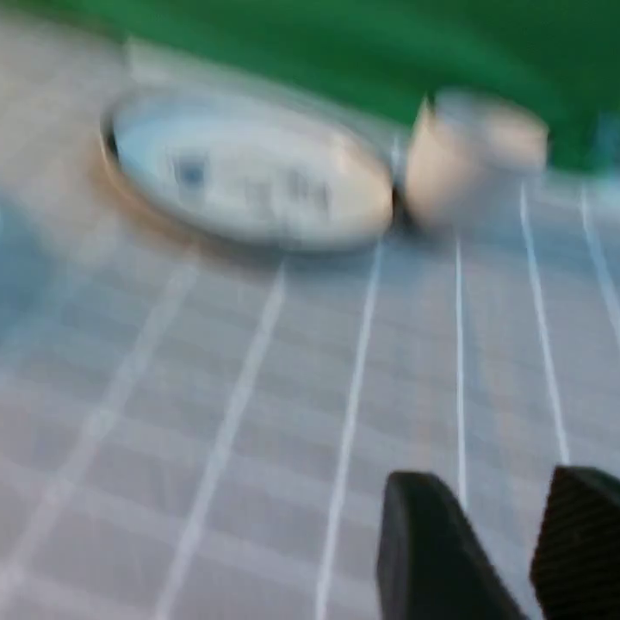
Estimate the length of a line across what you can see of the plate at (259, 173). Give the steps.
Actual size ≈ 17.2 cm
Opposite edges: (104, 149), (391, 193)
Apparent size = √((391 - 104)² + (193 - 149)²) = 290 px
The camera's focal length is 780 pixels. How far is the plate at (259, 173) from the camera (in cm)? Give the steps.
Distance from the camera = focal length × actual size / apparent size = 780 × 17.2 / 290 = 46.3 cm
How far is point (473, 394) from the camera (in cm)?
35.8
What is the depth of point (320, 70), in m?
0.63
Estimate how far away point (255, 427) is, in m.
0.31
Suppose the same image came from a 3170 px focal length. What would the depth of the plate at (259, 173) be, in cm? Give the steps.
Distance from the camera = focal length × actual size / apparent size = 3170 × 17.2 / 290 = 188.0 cm
